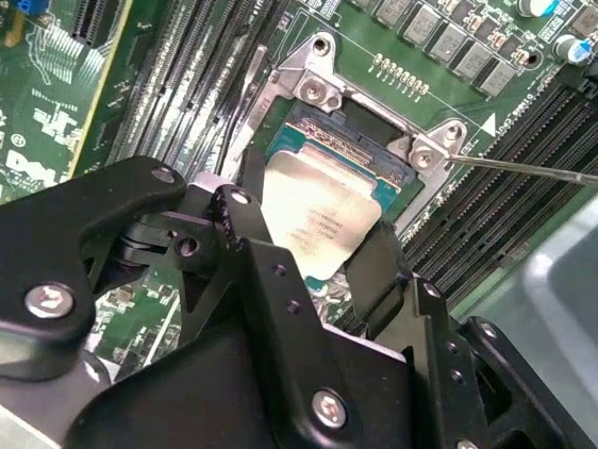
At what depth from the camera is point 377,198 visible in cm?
15.1

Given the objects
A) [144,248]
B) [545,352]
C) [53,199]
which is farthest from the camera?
[545,352]

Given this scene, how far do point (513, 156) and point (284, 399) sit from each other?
13.5 centimetres

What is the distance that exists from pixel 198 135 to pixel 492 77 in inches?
4.03

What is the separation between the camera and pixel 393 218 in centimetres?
17.1

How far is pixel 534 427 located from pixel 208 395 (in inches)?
2.87

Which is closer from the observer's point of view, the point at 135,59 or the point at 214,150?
the point at 135,59

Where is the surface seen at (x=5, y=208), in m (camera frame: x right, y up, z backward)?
(-0.050, 0.003, -0.070)

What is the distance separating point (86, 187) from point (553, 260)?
0.174m

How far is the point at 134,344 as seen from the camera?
21.5 centimetres

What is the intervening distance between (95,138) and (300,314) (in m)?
0.095

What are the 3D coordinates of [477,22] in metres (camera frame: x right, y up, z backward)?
(0.057, 0.064, -0.135)

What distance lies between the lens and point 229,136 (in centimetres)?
15.5

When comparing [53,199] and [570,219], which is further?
[570,219]

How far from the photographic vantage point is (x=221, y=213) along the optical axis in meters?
0.105

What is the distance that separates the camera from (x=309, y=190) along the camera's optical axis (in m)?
0.140

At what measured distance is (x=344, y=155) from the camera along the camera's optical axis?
0.479ft

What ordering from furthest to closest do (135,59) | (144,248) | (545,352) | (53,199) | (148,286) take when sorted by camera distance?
(148,286) → (545,352) → (135,59) → (144,248) → (53,199)

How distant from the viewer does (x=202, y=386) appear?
6.3 centimetres

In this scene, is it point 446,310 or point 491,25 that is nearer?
point 446,310

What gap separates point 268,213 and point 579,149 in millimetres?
114

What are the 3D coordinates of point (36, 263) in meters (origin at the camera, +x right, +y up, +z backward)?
(-0.040, -0.006, -0.063)

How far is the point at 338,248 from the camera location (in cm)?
15.1
